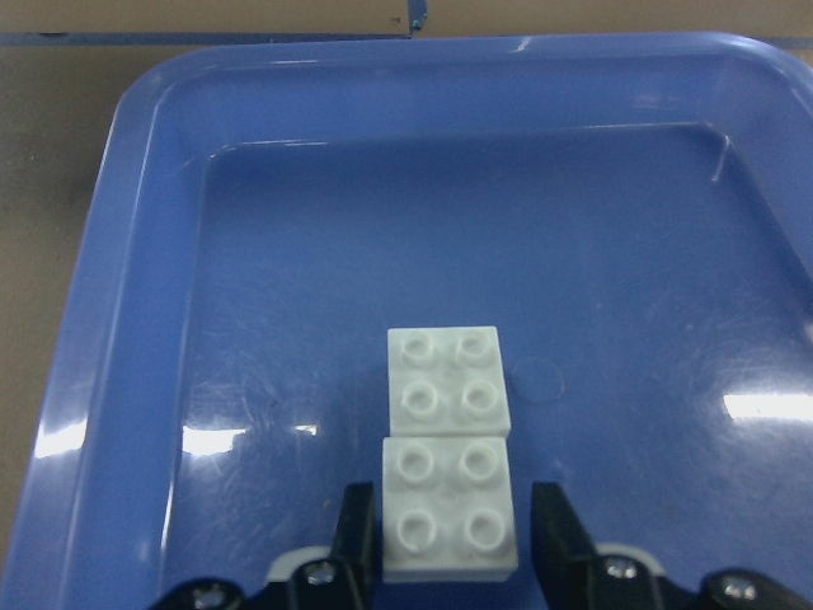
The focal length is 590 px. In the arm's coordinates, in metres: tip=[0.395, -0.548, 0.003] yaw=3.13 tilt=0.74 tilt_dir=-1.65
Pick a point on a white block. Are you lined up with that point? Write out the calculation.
White block: pixel (447, 486)
Going straight down, the gripper lands at: (452, 517)
Error right in the picture ≈ -0.003 m
Error up in the picture ≈ 0.002 m
Picture right, in the arm's axes = (cos(yaw), sin(yaw)) = (cos(3.13), sin(3.13)) = (-1.000, 0.012)
Picture up, in the arm's axes = (-sin(yaw), cos(yaw)) = (-0.012, -1.000)
Move = error right × picture right + error up × picture up = -0.003 × (-1.000, 0.012) + 0.002 × (-0.012, -1.000) = (0.003, -0.002) m
New position = tip + move = (0.395, -0.548) + (0.003, -0.002) = (0.398, -0.550) m
Length of the move = √(0.003² + (-0.002)²) = 0.004 m
Lined up (within 0.02 m)? 0.004 < 0.02, so yes
